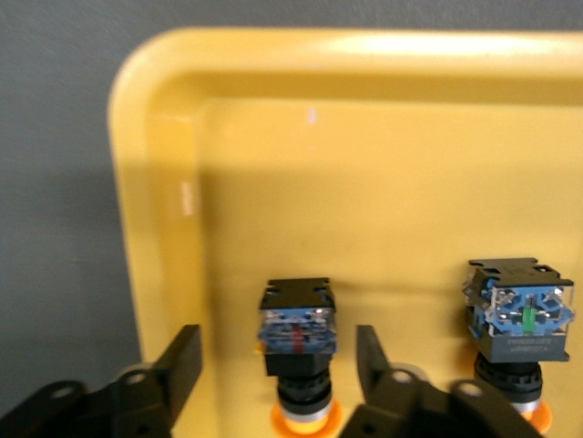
Estimate the distance that separates the point at (35, 269) and the point at (502, 379). Measure in centimeters. Return JSON. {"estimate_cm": 25.2}
Depth estimate for the point at (30, 241), please. Measure in centimeters. Return JSON. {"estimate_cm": 19.3}
Less than 50 centimetres between the lens and the point at (35, 269)? Return JSON. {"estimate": true}
Could you figure out which of the point at (502, 379) and the point at (379, 419) is farther away? Return JSON. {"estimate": "point at (502, 379)"}
Depth to the point at (495, 267), please. Measure in centimeters. Return JSON. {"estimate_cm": 16.6}
